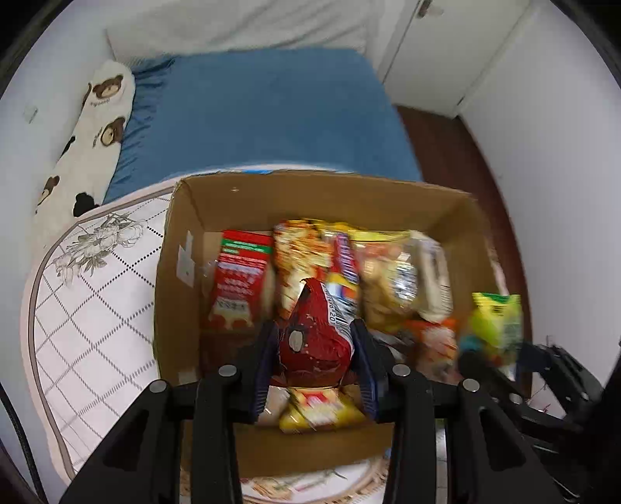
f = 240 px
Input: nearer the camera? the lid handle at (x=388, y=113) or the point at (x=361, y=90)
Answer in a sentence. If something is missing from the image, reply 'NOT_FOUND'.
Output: NOT_FOUND
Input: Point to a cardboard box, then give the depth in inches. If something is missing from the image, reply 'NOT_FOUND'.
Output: (x=311, y=194), 9.0 in
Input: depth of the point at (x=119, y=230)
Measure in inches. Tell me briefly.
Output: About 9.8 in from the camera.
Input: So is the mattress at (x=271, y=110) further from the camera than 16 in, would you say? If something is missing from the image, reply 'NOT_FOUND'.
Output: yes
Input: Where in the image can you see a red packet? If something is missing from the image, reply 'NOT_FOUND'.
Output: (x=314, y=341)
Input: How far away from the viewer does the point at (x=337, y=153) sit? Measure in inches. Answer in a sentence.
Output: The camera is 28.8 in from the point at (x=337, y=153).
